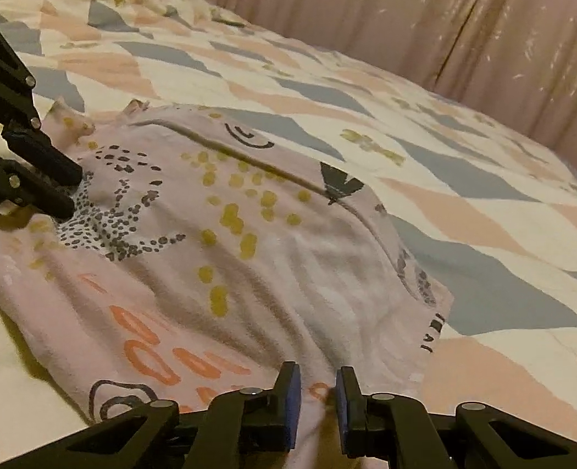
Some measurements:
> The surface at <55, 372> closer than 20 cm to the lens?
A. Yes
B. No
A. Yes
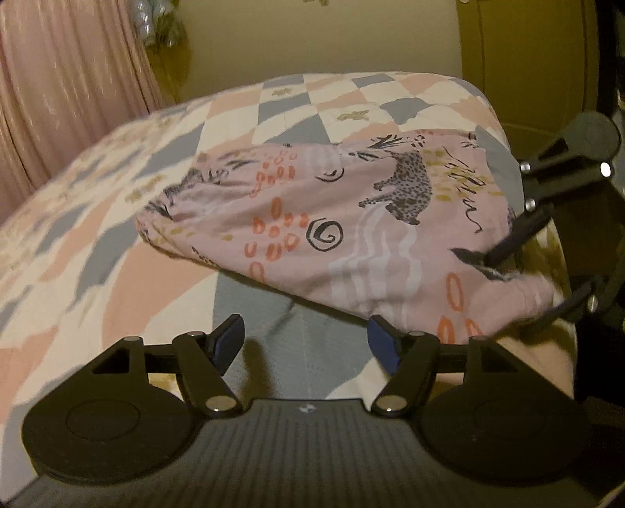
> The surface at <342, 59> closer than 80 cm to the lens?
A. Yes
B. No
B. No
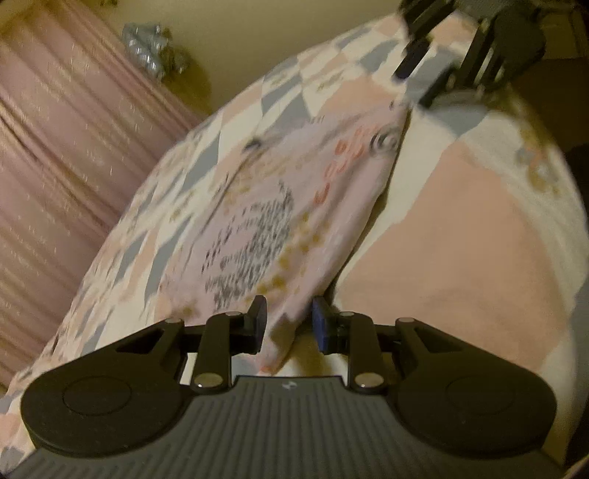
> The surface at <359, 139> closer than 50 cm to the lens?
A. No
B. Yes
B. Yes
